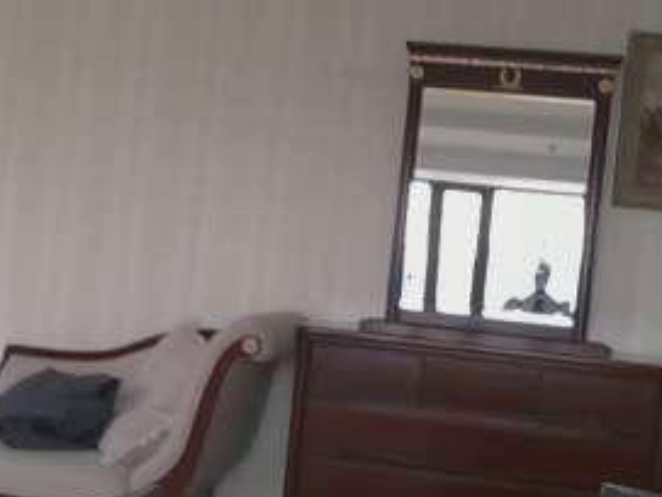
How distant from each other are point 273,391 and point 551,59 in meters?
1.51

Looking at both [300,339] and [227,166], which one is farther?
[227,166]

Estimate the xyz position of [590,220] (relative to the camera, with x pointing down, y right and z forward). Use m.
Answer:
(-0.096, 0.900, 3.333)

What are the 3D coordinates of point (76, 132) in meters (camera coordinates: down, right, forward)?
(-0.438, -0.967, 3.667)

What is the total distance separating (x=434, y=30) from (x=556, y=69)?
1.517 feet

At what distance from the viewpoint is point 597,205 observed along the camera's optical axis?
334.3 cm

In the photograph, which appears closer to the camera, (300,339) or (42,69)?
(300,339)

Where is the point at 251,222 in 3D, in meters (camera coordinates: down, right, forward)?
(-0.093, -0.291, 3.555)

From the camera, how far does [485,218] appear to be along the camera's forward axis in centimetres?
339.0

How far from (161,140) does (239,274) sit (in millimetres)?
585

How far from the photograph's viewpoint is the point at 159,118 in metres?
3.62

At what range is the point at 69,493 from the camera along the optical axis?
281.2 centimetres

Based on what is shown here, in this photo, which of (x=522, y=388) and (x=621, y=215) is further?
(x=621, y=215)

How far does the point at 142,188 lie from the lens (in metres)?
3.62

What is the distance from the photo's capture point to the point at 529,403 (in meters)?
2.92

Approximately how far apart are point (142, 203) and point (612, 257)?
5.662ft

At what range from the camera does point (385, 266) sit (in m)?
3.48

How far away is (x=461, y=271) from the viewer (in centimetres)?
339.8

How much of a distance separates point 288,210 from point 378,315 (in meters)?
0.51

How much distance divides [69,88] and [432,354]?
5.776 ft

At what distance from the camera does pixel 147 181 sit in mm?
3620
